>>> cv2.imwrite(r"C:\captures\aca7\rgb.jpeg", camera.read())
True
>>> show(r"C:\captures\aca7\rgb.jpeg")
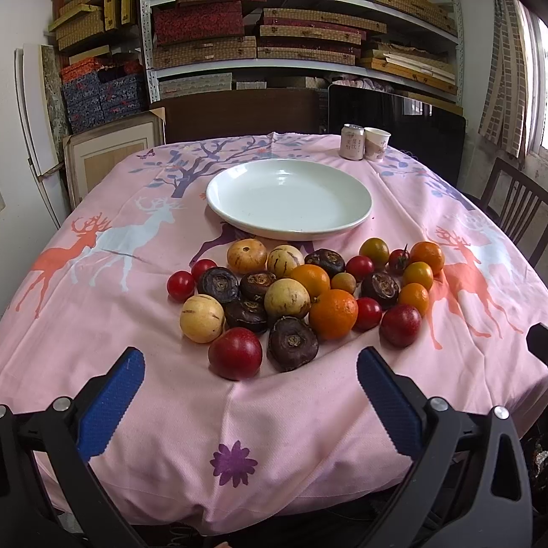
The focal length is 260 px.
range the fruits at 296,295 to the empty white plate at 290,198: 242 millimeters.
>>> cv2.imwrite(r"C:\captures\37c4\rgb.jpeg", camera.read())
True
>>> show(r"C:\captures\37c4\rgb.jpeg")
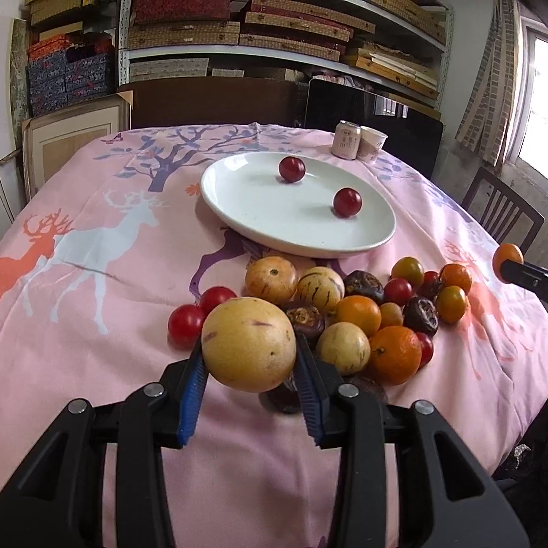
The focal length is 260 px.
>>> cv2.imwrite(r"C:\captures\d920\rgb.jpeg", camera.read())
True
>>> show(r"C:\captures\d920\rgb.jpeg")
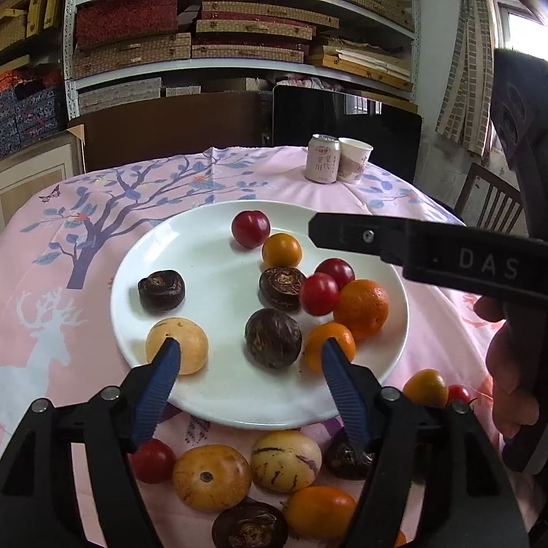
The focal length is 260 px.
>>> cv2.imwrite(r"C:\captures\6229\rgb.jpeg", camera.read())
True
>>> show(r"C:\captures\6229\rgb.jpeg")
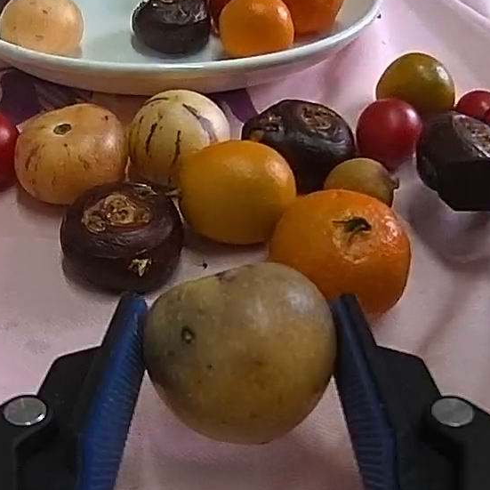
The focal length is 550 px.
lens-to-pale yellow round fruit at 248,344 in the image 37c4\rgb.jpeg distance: 92 millimeters.
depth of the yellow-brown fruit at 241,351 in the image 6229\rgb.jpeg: 99 millimeters.
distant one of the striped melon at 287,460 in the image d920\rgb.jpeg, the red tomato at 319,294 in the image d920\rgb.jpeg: The red tomato.
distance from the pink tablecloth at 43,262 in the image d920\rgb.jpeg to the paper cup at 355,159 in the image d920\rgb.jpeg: 553 millimeters.
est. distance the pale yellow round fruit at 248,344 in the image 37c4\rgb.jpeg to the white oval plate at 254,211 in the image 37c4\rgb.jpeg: 243 millimeters.
